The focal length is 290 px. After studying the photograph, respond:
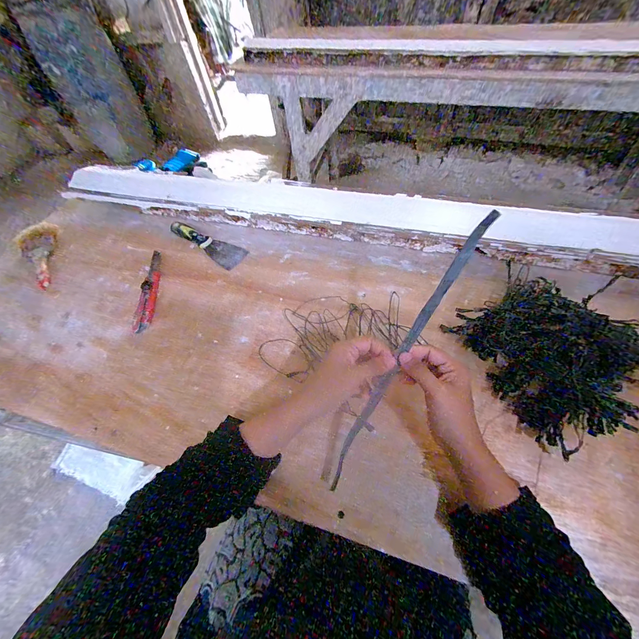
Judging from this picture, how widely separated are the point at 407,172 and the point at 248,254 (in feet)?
6.574

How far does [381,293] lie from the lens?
50.2 centimetres

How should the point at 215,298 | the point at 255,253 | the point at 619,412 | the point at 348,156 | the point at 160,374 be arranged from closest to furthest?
the point at 619,412, the point at 160,374, the point at 215,298, the point at 255,253, the point at 348,156

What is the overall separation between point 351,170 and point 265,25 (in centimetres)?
94.8

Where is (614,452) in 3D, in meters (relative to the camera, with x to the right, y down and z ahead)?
(0.348, 0.156, 0.340)

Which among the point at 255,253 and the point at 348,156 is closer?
the point at 255,253

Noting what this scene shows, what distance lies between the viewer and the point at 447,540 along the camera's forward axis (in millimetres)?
309

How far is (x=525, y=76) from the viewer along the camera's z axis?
0.962 meters

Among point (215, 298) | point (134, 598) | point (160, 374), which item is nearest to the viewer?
point (134, 598)

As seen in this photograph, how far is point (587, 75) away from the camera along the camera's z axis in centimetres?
93.4

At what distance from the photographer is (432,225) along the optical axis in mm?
564

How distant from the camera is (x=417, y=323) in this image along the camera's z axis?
31.9 centimetres

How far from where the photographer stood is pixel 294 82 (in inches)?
44.50

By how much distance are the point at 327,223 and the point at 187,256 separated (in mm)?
289

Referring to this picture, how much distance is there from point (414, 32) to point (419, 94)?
98.5cm

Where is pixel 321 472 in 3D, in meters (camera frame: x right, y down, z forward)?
(0.002, 0.189, 0.357)

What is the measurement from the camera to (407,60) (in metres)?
1.020

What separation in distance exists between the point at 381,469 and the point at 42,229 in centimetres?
85.5

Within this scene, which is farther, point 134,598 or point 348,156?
point 348,156

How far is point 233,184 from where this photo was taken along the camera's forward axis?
0.594 m

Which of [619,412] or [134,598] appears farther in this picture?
[619,412]

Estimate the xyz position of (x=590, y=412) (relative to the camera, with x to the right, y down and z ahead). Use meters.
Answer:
(0.313, 0.107, 0.334)

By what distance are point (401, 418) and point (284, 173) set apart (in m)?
1.981
